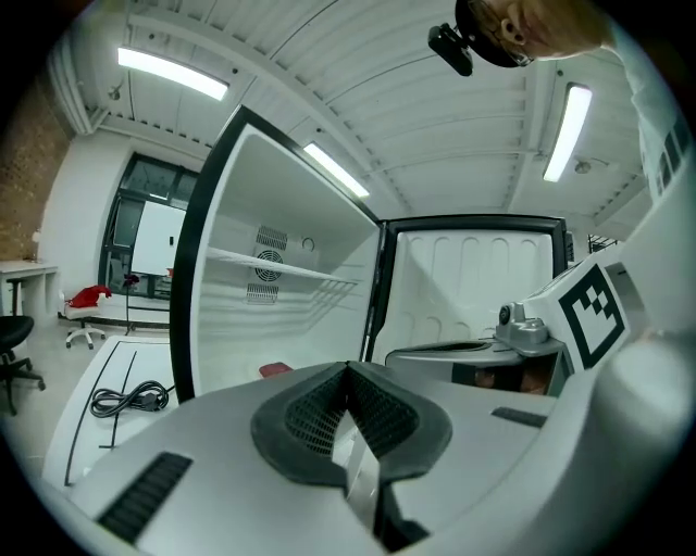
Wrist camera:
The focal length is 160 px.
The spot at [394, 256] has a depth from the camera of forty centimetres.
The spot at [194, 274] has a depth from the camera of thirteen centimetres.
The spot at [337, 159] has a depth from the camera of two hundred eleven centimetres.
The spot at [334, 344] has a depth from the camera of forty-six centimetres.
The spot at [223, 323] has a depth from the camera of thirty-two centimetres.
